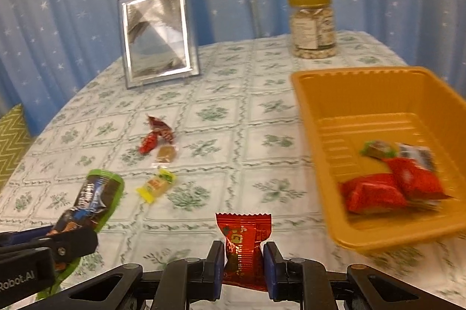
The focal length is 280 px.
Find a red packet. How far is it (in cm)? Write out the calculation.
Position in the image: (245, 232)
Edge pixels: (242, 286), (243, 214)
Size in the image = √((243 − 242)² + (286 − 214)²) = 72 px
True size ≈ 3.7 cm
Depth = focal length × true size / size in the image = 280 × 3.7 / 72 = 14.4 cm
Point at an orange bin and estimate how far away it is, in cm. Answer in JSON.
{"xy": [348, 108], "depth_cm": 35.4}
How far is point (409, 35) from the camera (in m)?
0.727
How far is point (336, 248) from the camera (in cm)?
22.2
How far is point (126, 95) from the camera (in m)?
0.548
